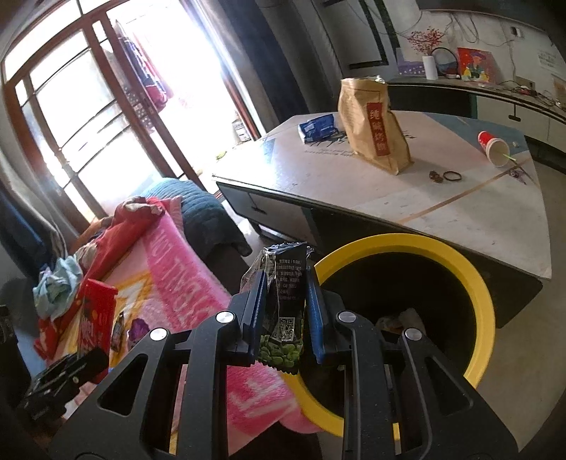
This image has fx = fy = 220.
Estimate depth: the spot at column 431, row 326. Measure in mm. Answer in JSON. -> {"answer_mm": 294}
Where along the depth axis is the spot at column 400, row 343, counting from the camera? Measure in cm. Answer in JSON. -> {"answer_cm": 6.4}
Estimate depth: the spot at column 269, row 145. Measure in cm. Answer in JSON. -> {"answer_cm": 101.6}
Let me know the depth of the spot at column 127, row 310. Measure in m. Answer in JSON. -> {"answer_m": 0.314}
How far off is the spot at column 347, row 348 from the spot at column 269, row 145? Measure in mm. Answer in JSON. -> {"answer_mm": 1046}
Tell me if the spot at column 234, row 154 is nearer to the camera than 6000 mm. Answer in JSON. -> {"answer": true}
